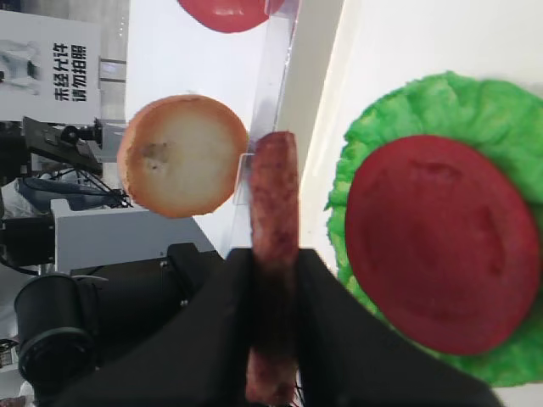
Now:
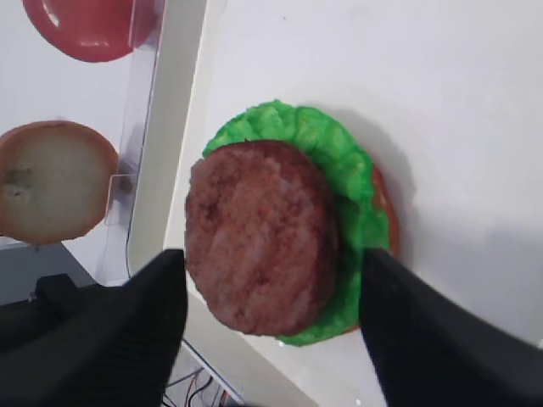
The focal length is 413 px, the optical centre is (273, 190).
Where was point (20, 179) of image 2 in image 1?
[158, 153]
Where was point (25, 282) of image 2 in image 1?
[159, 240]
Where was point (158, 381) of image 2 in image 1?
on the gripper
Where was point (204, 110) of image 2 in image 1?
[345, 84]
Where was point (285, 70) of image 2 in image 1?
[459, 32]
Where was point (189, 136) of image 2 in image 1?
[325, 113]
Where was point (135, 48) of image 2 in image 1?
[270, 15]
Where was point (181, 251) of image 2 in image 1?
on the gripper
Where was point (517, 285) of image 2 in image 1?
out of view
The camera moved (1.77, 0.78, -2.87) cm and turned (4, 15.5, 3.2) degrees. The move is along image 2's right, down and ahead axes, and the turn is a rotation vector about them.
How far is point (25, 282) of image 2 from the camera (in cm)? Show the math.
In image 1: (159, 240)
Lens distortion: small
Corrected for the turn = (159, 240) rotated by (-4, -15.5, -3.2) degrees = (28, 288)
Disparity in y = 288 - 282 = 6 px, too small to triangulate
Depth: about 89.9 cm
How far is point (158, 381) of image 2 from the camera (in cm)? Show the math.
In image 1: it moves with the camera, so can't triangulate
Depth: about 9.8 cm
